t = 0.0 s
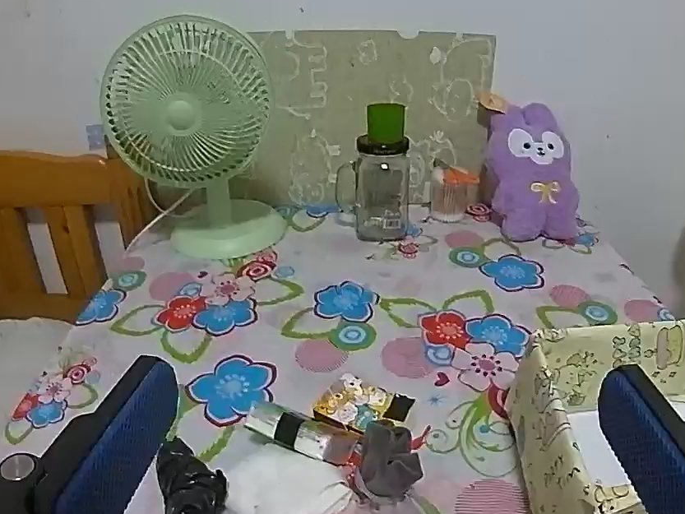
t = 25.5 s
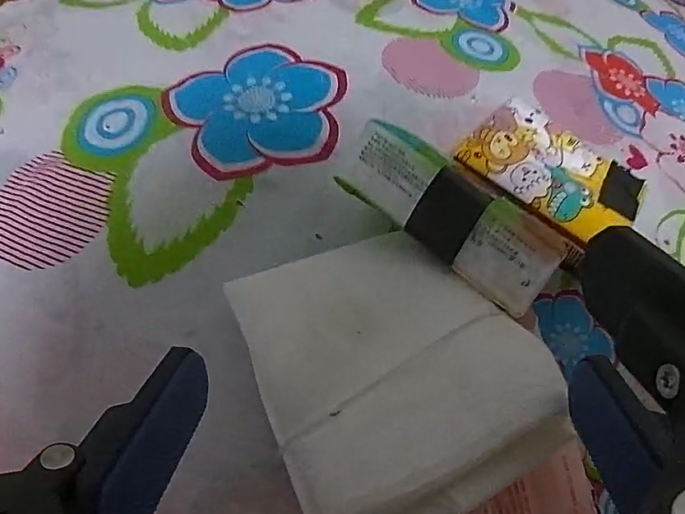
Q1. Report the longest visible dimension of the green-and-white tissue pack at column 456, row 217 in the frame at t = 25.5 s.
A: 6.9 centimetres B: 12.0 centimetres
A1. A: 6.9 centimetres

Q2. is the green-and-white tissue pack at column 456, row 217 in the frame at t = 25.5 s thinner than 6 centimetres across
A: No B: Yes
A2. B: Yes

